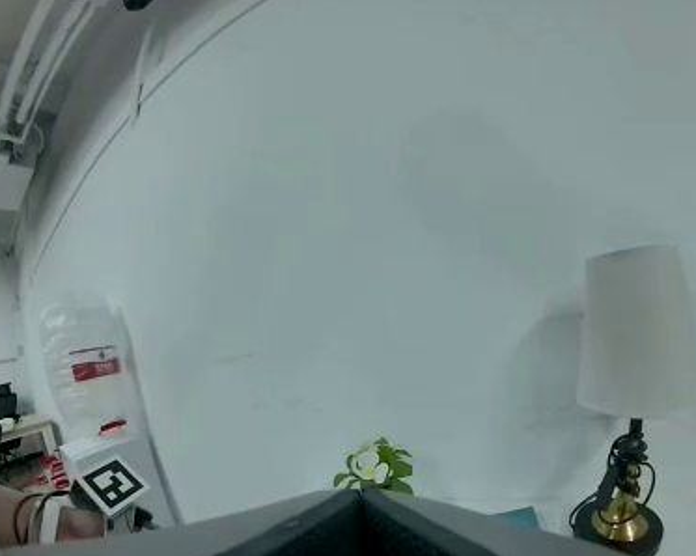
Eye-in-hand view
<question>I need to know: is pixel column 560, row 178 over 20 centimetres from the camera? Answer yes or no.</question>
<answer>Yes.</answer>
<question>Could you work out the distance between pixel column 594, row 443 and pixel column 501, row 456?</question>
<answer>15.2 centimetres.</answer>
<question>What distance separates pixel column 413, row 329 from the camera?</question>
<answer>44.4 centimetres.</answer>
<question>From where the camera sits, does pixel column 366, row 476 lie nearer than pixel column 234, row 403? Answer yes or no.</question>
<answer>Yes.</answer>
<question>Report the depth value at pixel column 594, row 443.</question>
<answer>28.6 centimetres.</answer>
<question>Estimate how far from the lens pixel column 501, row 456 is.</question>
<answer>34.9 centimetres.</answer>
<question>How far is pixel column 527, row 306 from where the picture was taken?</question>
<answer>37.1 centimetres.</answer>
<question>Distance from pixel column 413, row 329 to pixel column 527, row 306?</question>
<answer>18.1 centimetres.</answer>
